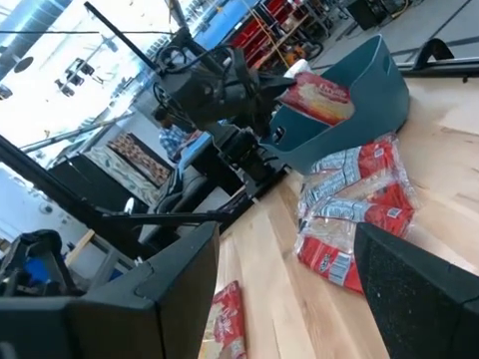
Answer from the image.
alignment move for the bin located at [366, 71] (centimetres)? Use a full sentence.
Along its own axes, the gripper should go toward the bin by 15.0 cm to the right and 4.3 cm up.

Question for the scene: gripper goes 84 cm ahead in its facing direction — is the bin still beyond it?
no

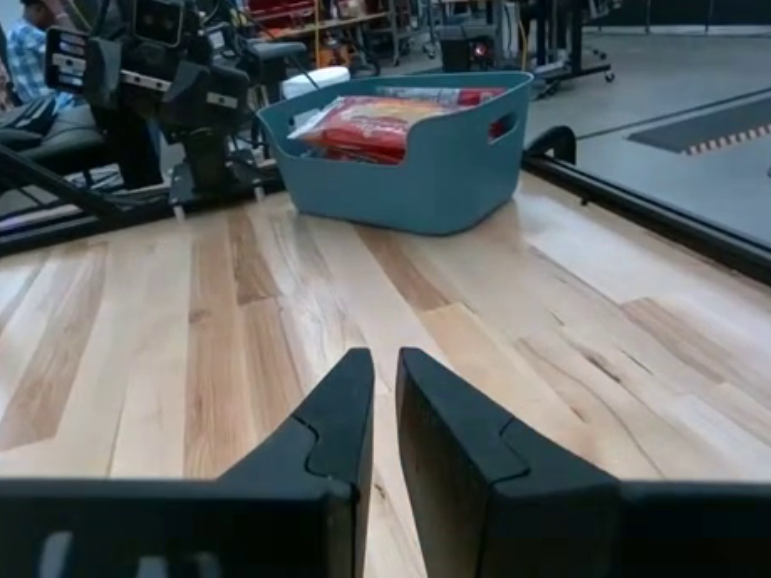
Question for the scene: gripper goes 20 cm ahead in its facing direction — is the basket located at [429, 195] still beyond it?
yes

